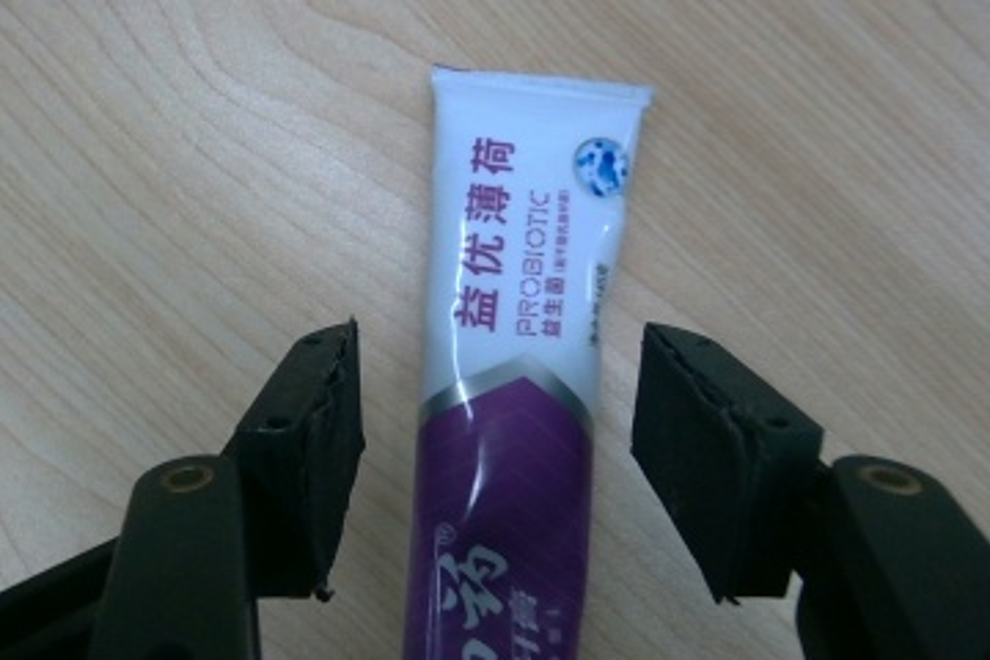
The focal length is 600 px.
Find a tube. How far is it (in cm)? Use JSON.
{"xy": [534, 130], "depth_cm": 11.8}
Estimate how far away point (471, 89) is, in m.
0.12
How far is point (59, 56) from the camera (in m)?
0.13
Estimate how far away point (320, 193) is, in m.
0.13
